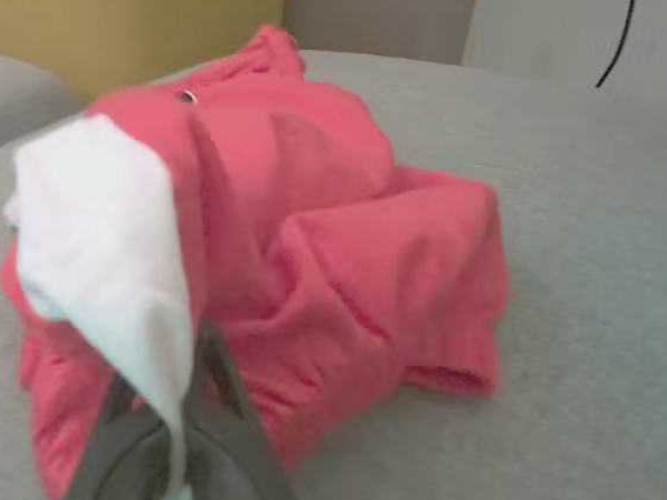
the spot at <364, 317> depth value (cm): 13
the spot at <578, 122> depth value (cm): 41
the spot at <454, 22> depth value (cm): 93
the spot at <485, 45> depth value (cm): 106
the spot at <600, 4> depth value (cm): 97
